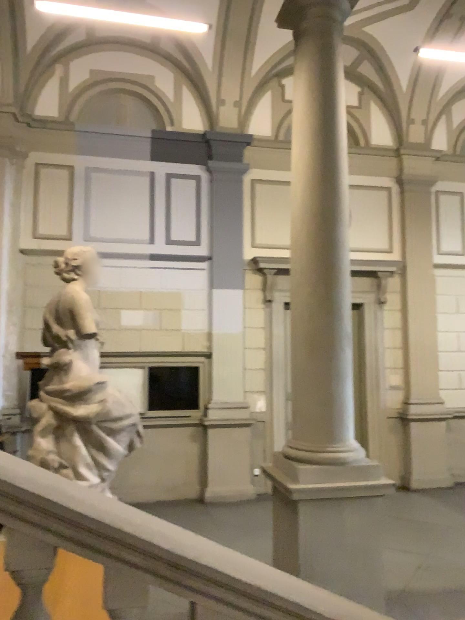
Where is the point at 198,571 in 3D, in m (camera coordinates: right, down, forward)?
(-0.10, 0.76, 1.50)

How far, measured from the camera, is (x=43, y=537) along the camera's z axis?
58.3 inches

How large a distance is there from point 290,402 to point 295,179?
1.95m

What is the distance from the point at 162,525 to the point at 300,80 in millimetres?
4184

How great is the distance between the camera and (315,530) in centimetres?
412

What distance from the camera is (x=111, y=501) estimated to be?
5.37ft

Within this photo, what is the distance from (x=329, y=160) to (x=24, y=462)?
3796 millimetres

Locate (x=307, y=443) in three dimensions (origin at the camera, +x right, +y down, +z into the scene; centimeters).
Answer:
(62, 113, 436)

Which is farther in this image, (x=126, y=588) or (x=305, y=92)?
(x=305, y=92)

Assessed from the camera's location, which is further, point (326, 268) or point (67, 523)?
point (326, 268)

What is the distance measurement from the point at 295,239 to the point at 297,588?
3255 millimetres

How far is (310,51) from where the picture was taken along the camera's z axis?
4617mm

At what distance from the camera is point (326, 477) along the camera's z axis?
412cm

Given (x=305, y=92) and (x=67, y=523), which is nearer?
(x=67, y=523)

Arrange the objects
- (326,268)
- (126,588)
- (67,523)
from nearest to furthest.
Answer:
(67,523) < (126,588) < (326,268)

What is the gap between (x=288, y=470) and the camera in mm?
4184

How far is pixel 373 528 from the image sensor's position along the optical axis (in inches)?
165

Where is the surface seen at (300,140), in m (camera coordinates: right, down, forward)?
(0.60, -1.50, 4.64)

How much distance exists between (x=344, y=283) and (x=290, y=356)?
778 millimetres

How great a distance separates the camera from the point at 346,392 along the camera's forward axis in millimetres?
4398

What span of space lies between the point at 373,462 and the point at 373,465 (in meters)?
0.02

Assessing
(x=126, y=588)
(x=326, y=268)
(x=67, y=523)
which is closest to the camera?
(x=67, y=523)

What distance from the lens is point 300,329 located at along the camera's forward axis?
445 centimetres
